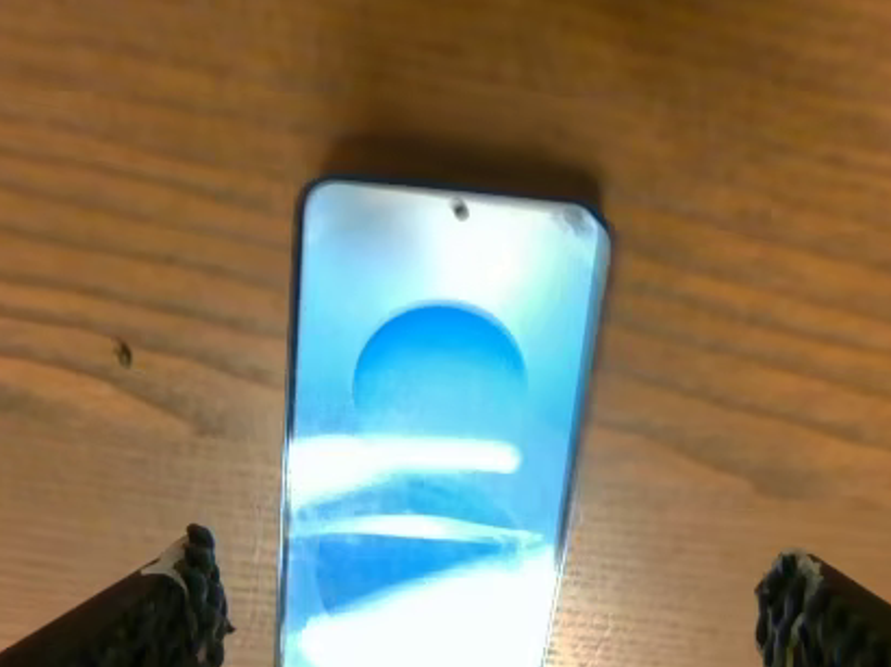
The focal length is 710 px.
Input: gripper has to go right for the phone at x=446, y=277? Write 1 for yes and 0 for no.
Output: 0
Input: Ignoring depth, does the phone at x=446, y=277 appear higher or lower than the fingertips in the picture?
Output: higher
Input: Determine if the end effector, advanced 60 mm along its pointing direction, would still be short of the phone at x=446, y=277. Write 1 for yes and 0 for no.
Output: 1
